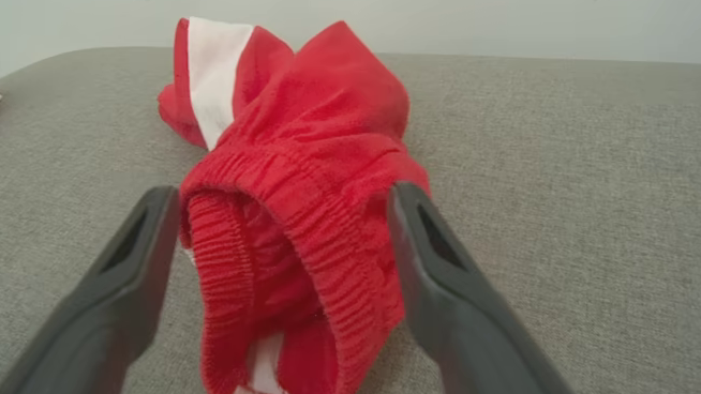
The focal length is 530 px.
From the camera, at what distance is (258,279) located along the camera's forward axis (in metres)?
0.165

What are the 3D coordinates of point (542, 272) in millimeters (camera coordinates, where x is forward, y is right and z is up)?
(213, 75, -29)

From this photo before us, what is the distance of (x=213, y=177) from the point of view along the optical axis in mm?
153

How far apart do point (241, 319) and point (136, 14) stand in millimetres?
685

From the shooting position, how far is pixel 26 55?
2.843ft

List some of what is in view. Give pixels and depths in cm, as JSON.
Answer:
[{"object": "bunched waistband", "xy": [354, 298], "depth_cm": 14.8}]

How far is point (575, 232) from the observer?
8.97 inches

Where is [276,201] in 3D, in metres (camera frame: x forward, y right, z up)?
(0.139, -0.020, -0.001)

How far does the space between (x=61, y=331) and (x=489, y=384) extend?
0.196 feet

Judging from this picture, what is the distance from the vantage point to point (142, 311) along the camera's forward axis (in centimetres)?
8.5

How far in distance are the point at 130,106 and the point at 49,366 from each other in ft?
1.176

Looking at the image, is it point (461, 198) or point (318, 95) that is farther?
point (461, 198)

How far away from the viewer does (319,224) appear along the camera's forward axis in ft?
0.464

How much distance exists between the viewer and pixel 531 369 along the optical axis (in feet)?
0.237

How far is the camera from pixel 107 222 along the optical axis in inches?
10.84

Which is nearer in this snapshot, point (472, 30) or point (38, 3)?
point (472, 30)

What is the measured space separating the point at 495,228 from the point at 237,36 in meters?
0.152
